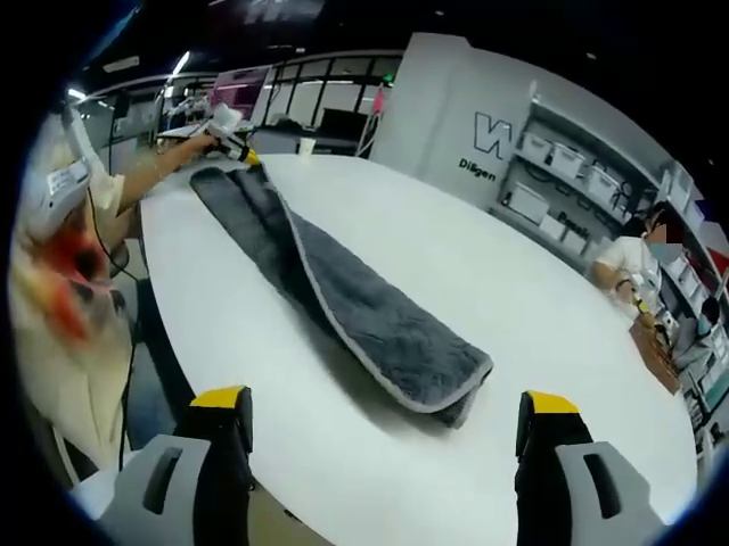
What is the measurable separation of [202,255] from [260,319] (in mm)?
145

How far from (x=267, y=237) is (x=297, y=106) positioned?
545.3cm

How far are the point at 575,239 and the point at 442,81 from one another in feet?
7.46

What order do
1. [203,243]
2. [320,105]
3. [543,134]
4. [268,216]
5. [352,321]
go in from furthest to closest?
[320,105] > [543,134] > [268,216] > [203,243] > [352,321]

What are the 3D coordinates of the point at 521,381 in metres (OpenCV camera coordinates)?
(0.173, 0.119, 0.237)

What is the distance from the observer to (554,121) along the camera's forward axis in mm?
1440

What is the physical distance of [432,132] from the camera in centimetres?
235.8

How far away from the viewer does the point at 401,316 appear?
247 mm

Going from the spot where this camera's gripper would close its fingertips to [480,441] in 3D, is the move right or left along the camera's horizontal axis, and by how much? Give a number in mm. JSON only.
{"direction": "right", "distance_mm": 80}

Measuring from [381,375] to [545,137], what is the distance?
9.452ft

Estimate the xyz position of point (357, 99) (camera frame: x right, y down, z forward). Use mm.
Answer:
(-351, -3152, 3234)

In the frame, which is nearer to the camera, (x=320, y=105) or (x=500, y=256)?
(x=500, y=256)

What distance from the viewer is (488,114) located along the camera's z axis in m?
2.02

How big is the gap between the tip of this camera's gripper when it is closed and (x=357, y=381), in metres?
0.08

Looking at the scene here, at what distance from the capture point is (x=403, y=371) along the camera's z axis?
0.589ft

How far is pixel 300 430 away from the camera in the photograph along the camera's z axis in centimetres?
14.4

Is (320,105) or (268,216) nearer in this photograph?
(268,216)

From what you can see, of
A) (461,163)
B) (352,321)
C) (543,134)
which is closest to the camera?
(352,321)

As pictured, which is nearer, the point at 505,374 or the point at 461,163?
the point at 505,374

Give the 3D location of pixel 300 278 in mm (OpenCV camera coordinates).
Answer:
(-90, -6, 272)

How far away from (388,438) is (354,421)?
0.097ft

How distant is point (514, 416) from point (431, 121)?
9.747 feet

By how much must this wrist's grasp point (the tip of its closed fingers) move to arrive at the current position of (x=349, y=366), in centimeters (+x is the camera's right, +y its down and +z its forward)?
(-3.6, 1.8, 7.5)

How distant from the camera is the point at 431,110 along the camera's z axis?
2243 mm

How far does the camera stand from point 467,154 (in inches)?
93.07

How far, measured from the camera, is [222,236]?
304 mm

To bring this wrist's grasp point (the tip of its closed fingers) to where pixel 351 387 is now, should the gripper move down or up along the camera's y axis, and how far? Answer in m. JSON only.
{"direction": "down", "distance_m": 0.031}
